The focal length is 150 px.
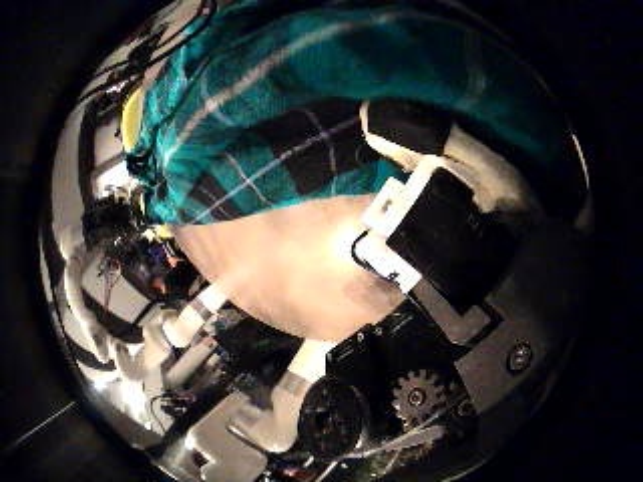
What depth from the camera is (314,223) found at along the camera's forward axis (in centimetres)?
9.5

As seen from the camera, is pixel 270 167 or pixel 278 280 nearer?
pixel 270 167

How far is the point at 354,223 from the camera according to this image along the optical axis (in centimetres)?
8.1

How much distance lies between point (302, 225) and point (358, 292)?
0.065 metres

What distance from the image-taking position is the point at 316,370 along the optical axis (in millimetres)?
256

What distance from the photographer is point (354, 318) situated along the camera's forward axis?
0.130 metres

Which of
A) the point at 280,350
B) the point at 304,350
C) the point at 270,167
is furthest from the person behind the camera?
the point at 280,350

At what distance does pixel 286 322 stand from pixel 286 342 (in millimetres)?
305

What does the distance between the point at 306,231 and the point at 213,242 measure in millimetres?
177

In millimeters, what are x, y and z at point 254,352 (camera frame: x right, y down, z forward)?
(-200, 375, 394)

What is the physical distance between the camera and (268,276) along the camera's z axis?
0.165 m

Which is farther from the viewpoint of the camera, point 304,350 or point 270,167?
point 304,350

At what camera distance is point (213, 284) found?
0.399 meters

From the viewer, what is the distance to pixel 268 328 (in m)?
0.451

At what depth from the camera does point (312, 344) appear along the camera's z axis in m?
0.309

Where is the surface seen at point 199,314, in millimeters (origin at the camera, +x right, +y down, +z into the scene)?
(-423, 282, 427)

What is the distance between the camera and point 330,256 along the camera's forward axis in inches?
4.01

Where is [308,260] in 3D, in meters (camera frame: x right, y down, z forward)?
(-0.006, 0.018, 0.116)

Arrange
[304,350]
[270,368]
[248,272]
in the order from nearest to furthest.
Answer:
[248,272], [304,350], [270,368]

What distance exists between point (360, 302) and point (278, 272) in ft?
0.275

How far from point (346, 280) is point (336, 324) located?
0.258 ft

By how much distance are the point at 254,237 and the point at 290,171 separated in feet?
0.267

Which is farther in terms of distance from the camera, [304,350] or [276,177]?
[304,350]
